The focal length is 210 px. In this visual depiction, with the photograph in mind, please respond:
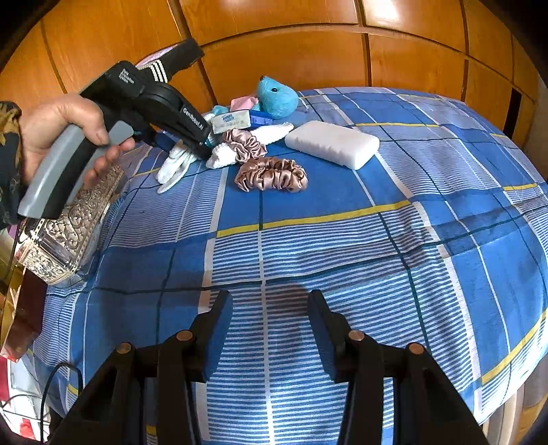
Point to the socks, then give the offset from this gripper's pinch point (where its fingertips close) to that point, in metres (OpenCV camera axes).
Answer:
[174,164], offset (-0.120, -0.131, 0.106)

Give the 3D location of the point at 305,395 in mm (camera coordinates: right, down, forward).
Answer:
(19, 84, 89)

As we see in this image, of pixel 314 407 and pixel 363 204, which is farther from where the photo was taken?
pixel 363 204

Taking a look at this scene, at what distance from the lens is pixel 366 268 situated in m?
0.125

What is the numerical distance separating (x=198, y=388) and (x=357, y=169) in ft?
0.736

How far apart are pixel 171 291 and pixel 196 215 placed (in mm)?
81

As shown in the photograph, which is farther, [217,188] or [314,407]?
[217,188]

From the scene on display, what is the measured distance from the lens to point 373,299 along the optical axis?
4.41 inches

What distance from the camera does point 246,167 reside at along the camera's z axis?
0.205 meters

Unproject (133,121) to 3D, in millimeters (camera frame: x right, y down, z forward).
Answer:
(-112, -97, 126)

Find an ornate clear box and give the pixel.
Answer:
(69, 223)

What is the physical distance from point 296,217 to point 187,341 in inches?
4.88

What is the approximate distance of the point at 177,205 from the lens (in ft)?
0.691

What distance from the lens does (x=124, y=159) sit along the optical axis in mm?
364

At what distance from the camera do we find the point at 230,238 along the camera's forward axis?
6.56 inches

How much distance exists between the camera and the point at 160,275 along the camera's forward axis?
0.512ft

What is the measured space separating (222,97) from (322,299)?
0.493 metres

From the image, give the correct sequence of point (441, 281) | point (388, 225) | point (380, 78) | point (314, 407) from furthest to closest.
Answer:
1. point (380, 78)
2. point (388, 225)
3. point (441, 281)
4. point (314, 407)

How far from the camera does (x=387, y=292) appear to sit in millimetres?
112
